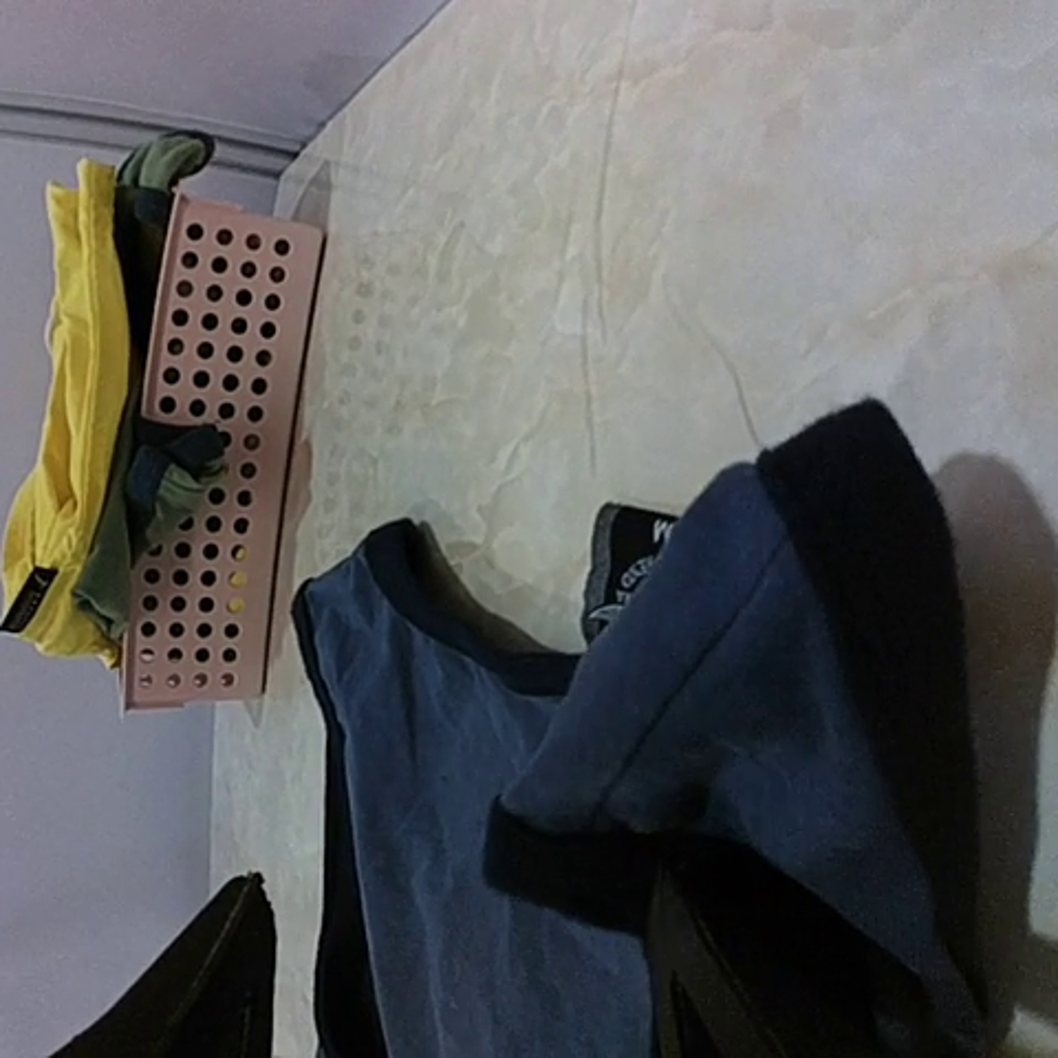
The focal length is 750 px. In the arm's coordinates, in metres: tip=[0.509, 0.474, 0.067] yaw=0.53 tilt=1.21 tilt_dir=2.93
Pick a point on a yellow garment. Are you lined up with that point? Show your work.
Yellow garment: pixel (56, 512)
Going straight down, the gripper lands at: (604, 888)
Offset right in the picture ≈ -0.282 m
Offset up in the picture ≈ 0.122 m
Picture right, in the arm's axes = (cos(yaw), sin(yaw)) = (cos(0.53), sin(0.53)) = (0.863, 0.506)
Picture up, in the arm's axes = (-sin(yaw), cos(yaw)) = (-0.506, 0.863)
Move = offset right * picture right + offset up * picture up = -0.282 * (0.863, 0.506) + 0.122 * (-0.506, 0.863) = (-0.305, -0.037) m
New position = tip + move = (0.509, 0.474) + (-0.305, -0.037) = (0.204, 0.437) m
Distance to move = sqrt((-0.305)^2 + (-0.037)^2) = 0.307 m
Lined up (within 0.02 m)? 0.307 >= 0.02, so no
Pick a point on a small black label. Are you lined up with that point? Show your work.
Small black label: pixel (36, 589)
Going straight down, the gripper lands at: (604, 888)
Offset right in the picture ≈ -0.268 m
Offset up in the picture ≈ 0.081 m
Picture right, in the arm's axes = (cos(yaw), sin(yaw)) = (cos(0.53), sin(0.53)) = (0.863, 0.506)
Picture up, in the arm's axes = (-sin(yaw), cos(yaw)) = (-0.506, 0.863)
Move = offset right * picture right + offset up * picture up = -0.268 * (0.863, 0.506) + 0.081 * (-0.506, 0.863) = (-0.272, -0.066) m
New position = tip + move = (0.509, 0.474) + (-0.272, -0.066) = (0.237, 0.408) m
Distance to move = sqrt((-0.272)^2 + (-0.066)^2) = 0.280 m
Lined up (within 0.02 m)? 0.280 >= 0.02, so no
